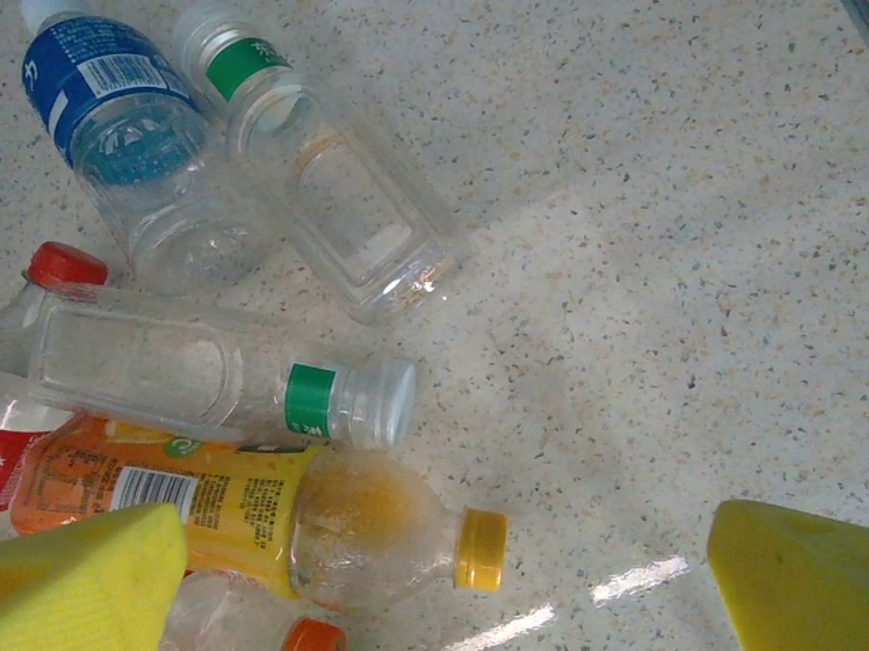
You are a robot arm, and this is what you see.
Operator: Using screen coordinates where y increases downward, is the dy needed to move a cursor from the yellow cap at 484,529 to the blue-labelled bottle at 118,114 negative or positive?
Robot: Negative
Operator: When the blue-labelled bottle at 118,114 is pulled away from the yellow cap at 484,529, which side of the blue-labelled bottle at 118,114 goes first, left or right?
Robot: Left
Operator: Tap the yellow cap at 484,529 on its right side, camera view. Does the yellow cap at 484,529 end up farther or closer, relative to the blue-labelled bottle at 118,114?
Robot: Closer
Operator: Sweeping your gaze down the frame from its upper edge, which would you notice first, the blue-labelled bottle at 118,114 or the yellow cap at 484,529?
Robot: The blue-labelled bottle
